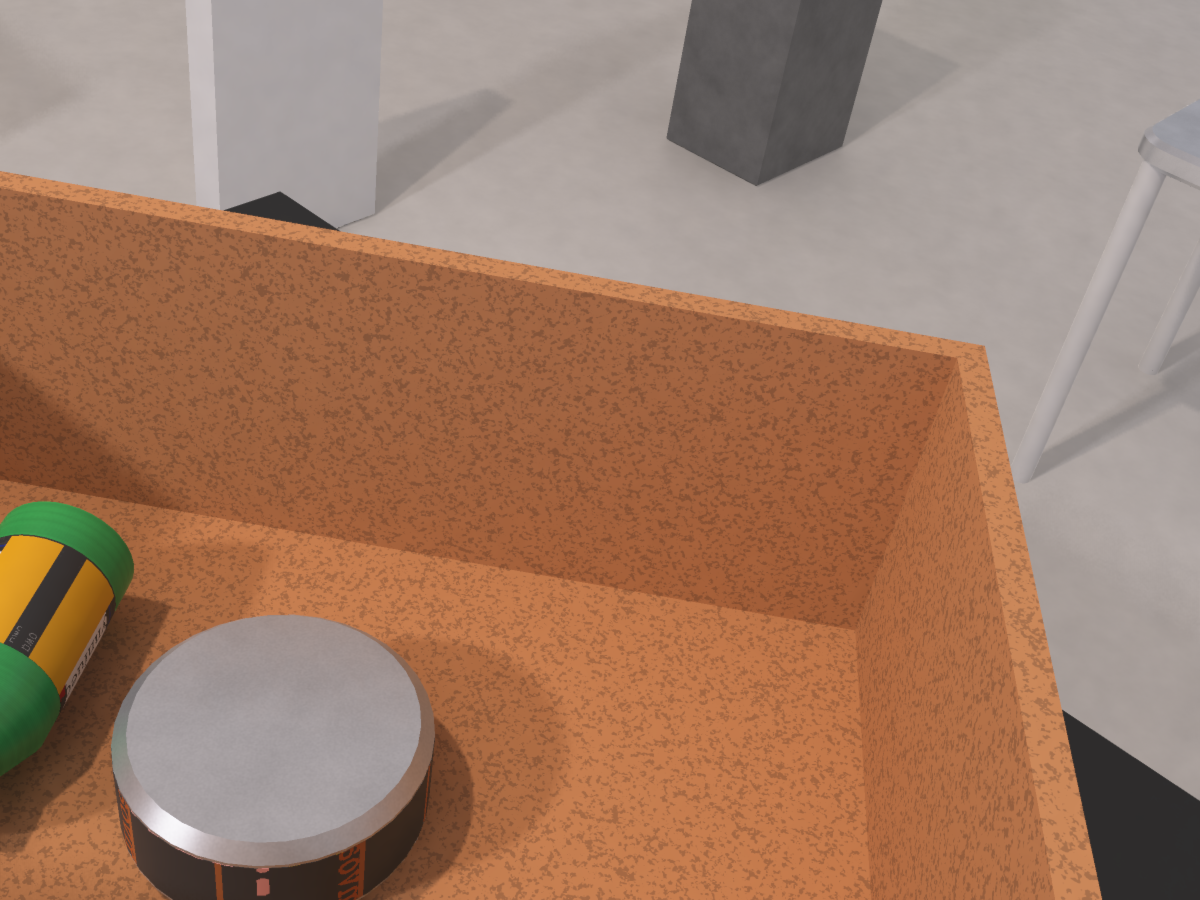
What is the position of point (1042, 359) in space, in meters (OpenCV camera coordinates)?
(0.623, -0.127, 1.898)

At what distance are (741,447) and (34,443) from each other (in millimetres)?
238

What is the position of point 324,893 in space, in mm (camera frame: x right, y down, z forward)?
(-71, 114, 348)

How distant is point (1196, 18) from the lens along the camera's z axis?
3.158 meters

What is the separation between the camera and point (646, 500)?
443 millimetres

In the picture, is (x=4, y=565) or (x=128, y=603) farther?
(x=128, y=603)

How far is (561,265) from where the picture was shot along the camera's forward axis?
1.913m

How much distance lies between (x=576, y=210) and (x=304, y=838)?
176.7cm

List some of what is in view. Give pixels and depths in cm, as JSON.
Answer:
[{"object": "can", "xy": [273, 762], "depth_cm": 35.2}]

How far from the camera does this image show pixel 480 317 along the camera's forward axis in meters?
0.406

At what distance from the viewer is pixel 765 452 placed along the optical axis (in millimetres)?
426

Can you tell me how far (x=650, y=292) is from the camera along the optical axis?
40.1cm

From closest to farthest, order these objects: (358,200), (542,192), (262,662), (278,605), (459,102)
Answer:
(262,662)
(278,605)
(358,200)
(542,192)
(459,102)

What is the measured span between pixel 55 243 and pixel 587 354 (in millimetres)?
163

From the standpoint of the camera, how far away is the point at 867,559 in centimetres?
44.9

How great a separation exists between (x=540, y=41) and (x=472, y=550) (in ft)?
7.226

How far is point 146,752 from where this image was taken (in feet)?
1.145

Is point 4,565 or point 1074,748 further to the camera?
point 1074,748
